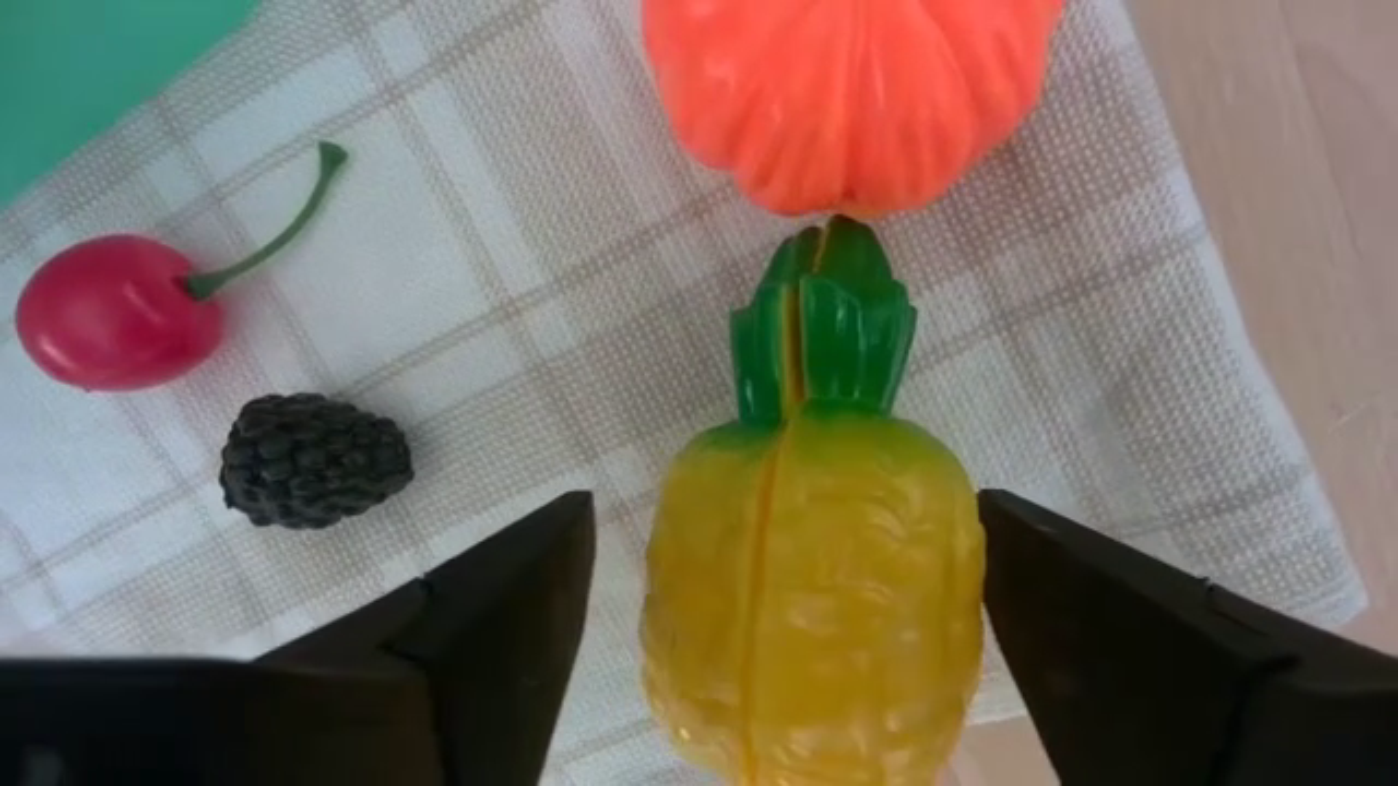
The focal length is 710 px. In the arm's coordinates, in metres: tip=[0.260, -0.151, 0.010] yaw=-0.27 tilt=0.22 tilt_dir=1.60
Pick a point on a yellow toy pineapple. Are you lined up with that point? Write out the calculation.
Yellow toy pineapple: at (809, 590)
Spot straight below the gripper: (771, 523)
Gap right in the image ≈ 0.004 m
Gap up in the image ≈ 0.002 m
Image right, in the arm's axes = (cos(yaw), sin(yaw)) = (cos(-0.27), sin(-0.27)) = (0.964, -0.267)
Image up, in the arm's axes = (-sin(yaw), cos(yaw)) = (0.267, 0.964)
Move = gap right · image right + gap up · image up = 0.004 · (0.964, -0.267) + 0.002 · (0.267, 0.964) = (0.004, 0.001) m
Target = tip + move = (0.260, -0.151) + (0.004, 0.001) = (0.264, -0.150) m
Distance to move = √(0.004² + 0.001²) = 0.004 m
Lined up (within 0.02 m)? 0.004 < 0.02, so yes
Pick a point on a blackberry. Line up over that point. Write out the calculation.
Blackberry: at (317, 457)
Spot straight below the gripper: (771, 523)
Gap right in the image ≈ -0.069 m
Gap up in the image ≈ 0.011 m
Image right, in the arm's axes = (cos(yaw), sin(yaw)) = (cos(-0.27), sin(-0.27)) = (0.964, -0.267)
Image up, in the arm's axes = (-sin(yaw), cos(yaw)) = (0.267, 0.964)
Move = gap right · image right + gap up · image up = -0.069 · (0.964, -0.267) + 0.011 · (0.267, 0.964) = (-0.064, 0.029) m
Target = tip + move = (0.260, -0.151) + (-0.064, 0.029) = (0.196, -0.122) m
Distance to move = √((-0.064)² + 0.029²) = 0.070 m
Lined up before moving (within 0.02 m)? 0.070 ≥ 0.02, so no
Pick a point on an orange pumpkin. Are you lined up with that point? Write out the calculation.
Orange pumpkin: at (842, 88)
Spot straight below the gripper: (771, 523)
Gap right in the image ≈ 0.007 m
Gap up in the image ≈ 0.056 m
Image right, in the arm's axes = (cos(yaw), sin(yaw)) = (cos(-0.27), sin(-0.27)) = (0.964, -0.267)
Image up, in the arm's axes = (-sin(yaw), cos(yaw)) = (0.267, 0.964)
Move = gap right · image right + gap up · image up = 0.007 · (0.964, -0.267) + 0.056 · (0.267, 0.964) = (0.022, 0.052) m
Target = tip + move = (0.260, -0.151) + (0.022, 0.052) = (0.282, -0.099) m
Distance to move = √(0.022² + 0.052²) = 0.056 m
Lined up (within 0.02 m)? 0.056 ≥ 0.02, so no
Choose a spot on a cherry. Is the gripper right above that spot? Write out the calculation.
Cherry: at (110, 317)
Spot straight below the gripper: (771, 523)
Gap right in the image ≈ -0.098 m
Gap up in the image ≈ 0.033 m
Image right, in the arm's axes = (cos(yaw), sin(yaw)) = (cos(-0.27), sin(-0.27)) = (0.964, -0.267)
Image up, in the arm's axes = (-sin(yaw), cos(yaw)) = (0.267, 0.964)
Move = gap right · image right + gap up · image up = -0.098 · (0.964, -0.267) + 0.033 · (0.267, 0.964) = (-0.086, 0.058) m
Target = tip + move = (0.260, -0.151) + (-0.086, 0.058) = (0.174, -0.093) m
Distance to move = √((-0.086)² + 0.058²) = 0.104 m
Lined up (within 0.02 m)? 0.104 ≥ 0.02, so no
